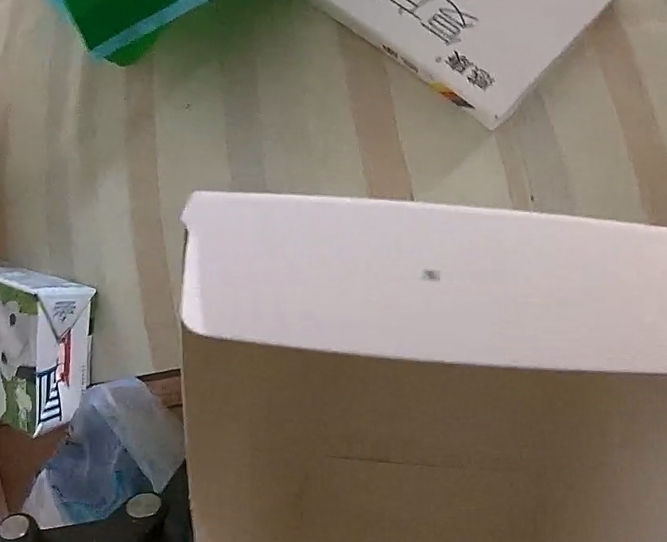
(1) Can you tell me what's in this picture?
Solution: An open cardboard box with a white flap fills the lower right, with a white printed box, a green item, a carton and a crumpled translucent plastic bag around it on or near a striped surface.
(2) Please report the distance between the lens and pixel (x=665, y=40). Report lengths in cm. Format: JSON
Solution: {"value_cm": 13.6}
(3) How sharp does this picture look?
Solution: It is somewhat soft and grainy, so the small printing is hard to read.
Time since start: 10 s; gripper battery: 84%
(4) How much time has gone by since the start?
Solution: 10 seconds have gone by since the start.
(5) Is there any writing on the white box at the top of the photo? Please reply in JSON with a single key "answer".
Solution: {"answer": "yes"}
